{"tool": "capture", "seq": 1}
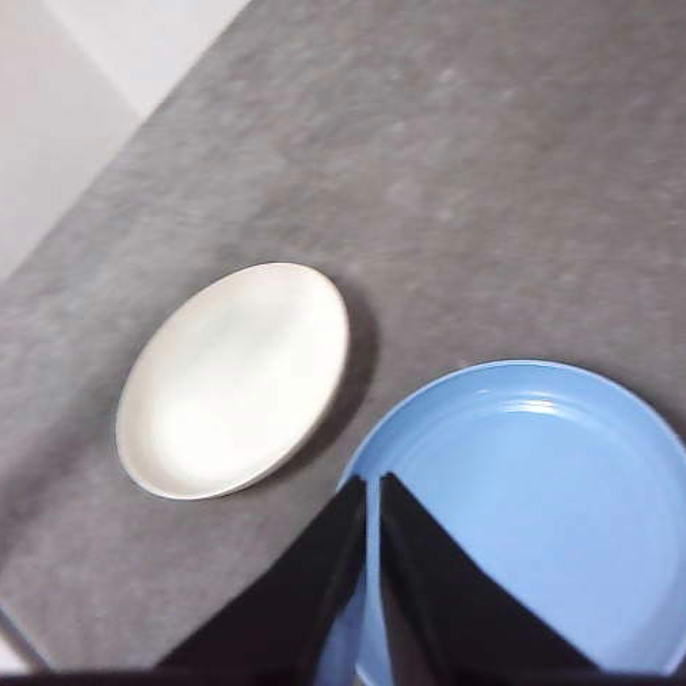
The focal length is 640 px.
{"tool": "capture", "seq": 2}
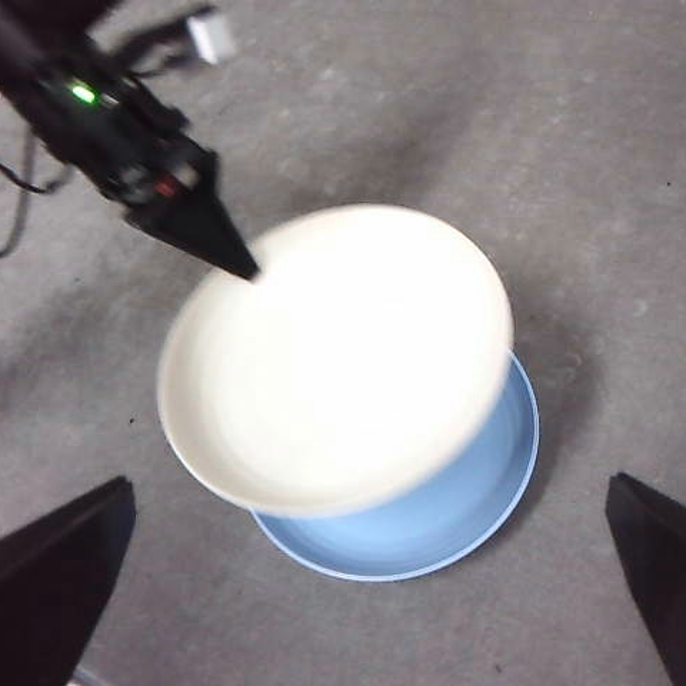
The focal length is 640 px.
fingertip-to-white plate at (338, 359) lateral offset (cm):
1.9 to the left
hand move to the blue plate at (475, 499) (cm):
6.5 to the right / 16.7 down / 23.7 forward
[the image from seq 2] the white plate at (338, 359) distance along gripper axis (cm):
24.6
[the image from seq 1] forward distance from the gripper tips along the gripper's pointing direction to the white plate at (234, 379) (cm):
35.6
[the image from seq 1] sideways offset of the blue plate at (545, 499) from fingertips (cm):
9.5 to the right
